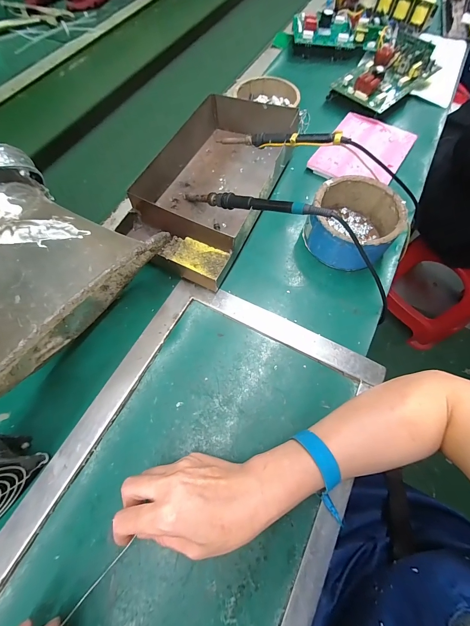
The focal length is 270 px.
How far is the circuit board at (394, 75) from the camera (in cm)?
55.4
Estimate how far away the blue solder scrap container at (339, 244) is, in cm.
39.0
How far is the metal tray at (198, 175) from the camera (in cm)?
42.6
